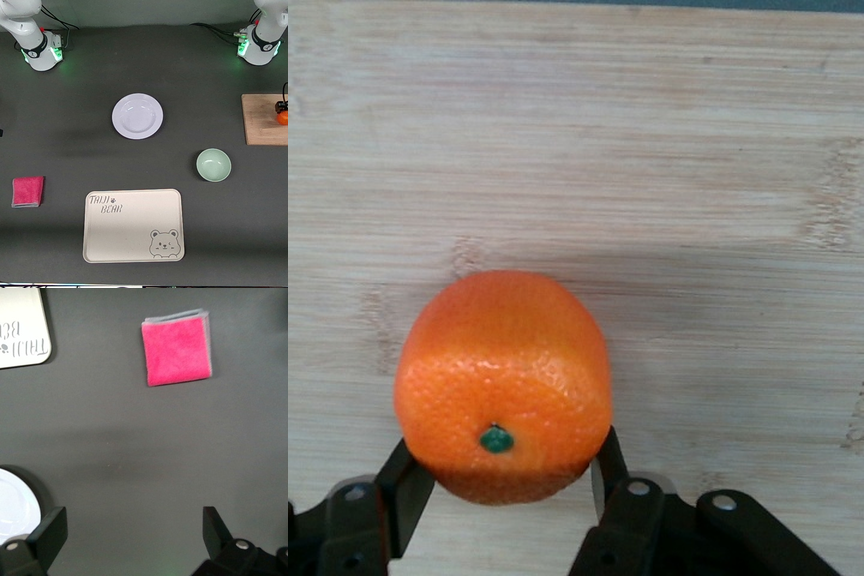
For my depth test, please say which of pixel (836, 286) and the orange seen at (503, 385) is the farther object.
I think pixel (836, 286).

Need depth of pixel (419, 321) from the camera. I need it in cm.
That's 13.5 cm.

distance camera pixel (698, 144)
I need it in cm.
15.4 cm, roughly.

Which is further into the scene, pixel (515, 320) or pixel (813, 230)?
Pixel (813, 230) sits farther back.

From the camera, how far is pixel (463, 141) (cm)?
It's 15.1 cm away.

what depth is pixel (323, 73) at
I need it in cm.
Pixel (323, 73) sits about 14.3 cm away.

